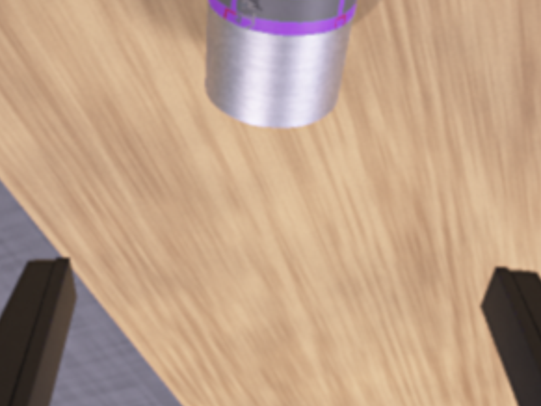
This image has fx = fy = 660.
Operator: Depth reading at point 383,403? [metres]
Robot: 0.292
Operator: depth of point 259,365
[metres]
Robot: 0.269
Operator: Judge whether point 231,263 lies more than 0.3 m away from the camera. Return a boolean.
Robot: false
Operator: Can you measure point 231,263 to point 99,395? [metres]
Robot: 0.100
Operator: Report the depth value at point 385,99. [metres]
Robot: 0.186
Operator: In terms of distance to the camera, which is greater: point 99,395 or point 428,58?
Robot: point 99,395
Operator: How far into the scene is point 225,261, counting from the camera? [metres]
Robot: 0.227
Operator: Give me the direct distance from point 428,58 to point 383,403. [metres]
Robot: 0.170
